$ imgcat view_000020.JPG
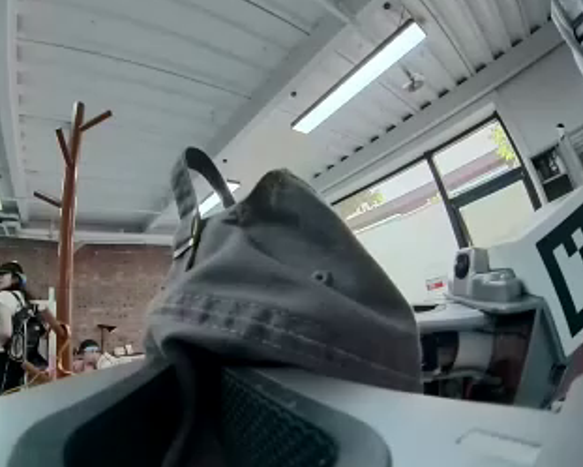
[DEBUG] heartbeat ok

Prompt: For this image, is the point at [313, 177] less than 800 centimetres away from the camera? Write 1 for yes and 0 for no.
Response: 1

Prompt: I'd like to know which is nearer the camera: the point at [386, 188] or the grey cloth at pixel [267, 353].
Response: The grey cloth at pixel [267, 353].

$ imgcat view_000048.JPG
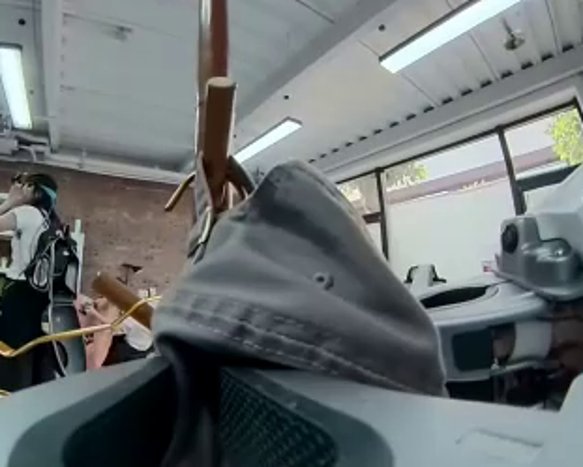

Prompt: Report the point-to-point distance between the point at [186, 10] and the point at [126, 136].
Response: 200 centimetres.

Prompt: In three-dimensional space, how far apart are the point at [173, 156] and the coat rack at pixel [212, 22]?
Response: 391 centimetres.

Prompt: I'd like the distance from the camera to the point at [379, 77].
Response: 260 centimetres.

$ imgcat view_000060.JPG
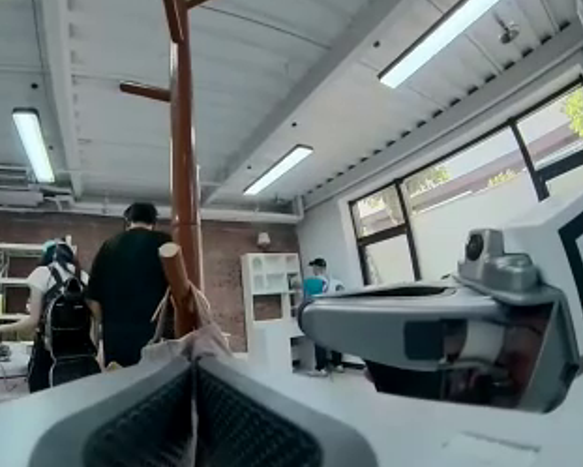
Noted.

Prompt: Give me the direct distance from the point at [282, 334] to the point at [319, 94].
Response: 354 centimetres.

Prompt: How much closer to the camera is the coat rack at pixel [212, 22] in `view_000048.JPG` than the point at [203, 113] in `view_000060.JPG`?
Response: 217 centimetres.

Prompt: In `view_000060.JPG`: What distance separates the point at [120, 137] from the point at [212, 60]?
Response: 131 centimetres.

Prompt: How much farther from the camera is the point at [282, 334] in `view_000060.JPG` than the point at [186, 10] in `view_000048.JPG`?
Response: 293 centimetres.

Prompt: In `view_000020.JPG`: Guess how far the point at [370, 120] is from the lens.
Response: 312 centimetres.

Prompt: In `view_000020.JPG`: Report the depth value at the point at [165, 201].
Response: 360 centimetres.

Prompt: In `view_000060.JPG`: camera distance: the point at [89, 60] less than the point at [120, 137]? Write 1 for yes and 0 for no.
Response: 1

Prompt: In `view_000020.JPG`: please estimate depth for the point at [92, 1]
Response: 104 centimetres.

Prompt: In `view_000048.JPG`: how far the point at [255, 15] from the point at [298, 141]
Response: 206 centimetres.

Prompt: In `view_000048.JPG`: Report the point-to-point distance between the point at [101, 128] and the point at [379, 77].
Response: 309 centimetres.

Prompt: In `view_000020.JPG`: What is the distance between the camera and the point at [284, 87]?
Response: 207 centimetres.

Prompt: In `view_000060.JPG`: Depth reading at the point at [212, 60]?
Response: 185 centimetres.

